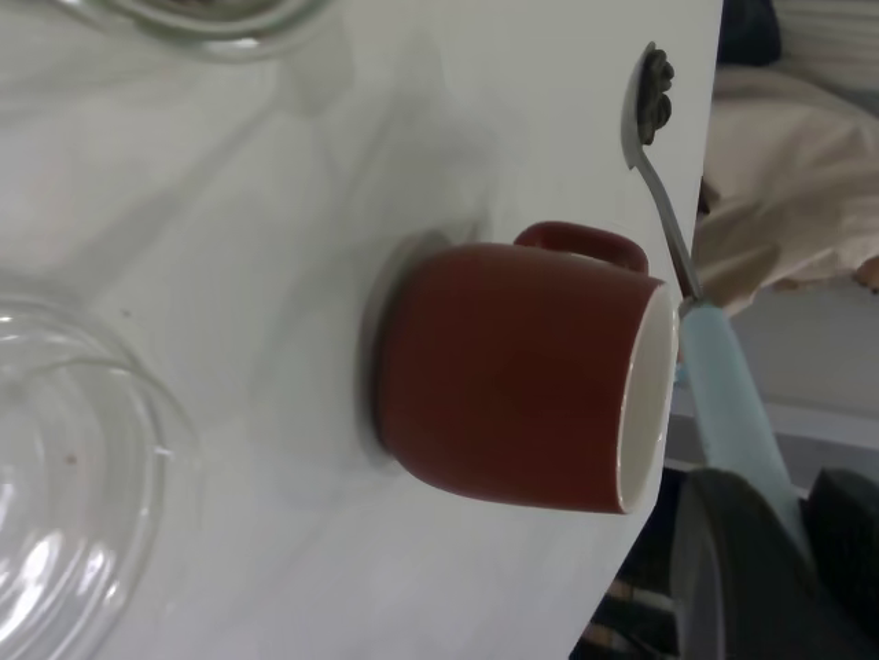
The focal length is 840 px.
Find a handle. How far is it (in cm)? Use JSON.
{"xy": [559, 237], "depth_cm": 35.7}
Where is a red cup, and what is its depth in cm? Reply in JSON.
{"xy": [526, 365], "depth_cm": 26.9}
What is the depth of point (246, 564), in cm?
24.7
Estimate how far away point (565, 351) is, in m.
0.266
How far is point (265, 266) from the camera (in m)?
0.233
